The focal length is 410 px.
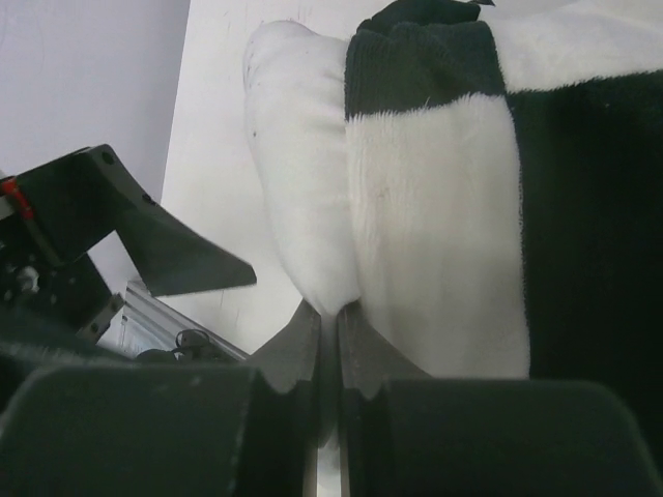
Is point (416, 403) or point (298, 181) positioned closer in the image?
point (416, 403)

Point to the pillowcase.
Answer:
[434,207]

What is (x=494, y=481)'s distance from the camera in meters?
0.027

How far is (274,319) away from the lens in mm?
563

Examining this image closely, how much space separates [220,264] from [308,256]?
0.452 feet

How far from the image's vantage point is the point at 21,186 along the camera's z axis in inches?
7.28

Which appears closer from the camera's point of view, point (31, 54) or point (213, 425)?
point (213, 425)

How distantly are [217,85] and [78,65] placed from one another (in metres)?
0.226

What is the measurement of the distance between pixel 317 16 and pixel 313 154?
0.478 meters

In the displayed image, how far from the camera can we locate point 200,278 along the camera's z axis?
9.94 inches

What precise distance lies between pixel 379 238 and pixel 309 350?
59 mm

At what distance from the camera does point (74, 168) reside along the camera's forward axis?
21.0cm

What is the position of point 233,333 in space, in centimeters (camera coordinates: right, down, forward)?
(-15.4, 12.9, 61.0)

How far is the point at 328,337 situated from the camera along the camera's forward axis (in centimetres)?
11.0

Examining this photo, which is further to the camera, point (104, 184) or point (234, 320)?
point (234, 320)

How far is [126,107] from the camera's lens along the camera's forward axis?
0.711 meters

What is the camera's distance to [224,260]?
0.812 feet

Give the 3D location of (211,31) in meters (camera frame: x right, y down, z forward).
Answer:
(-0.202, -0.361, 0.654)

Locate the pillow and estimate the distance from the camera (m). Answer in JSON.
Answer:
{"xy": [294, 154], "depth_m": 0.140}
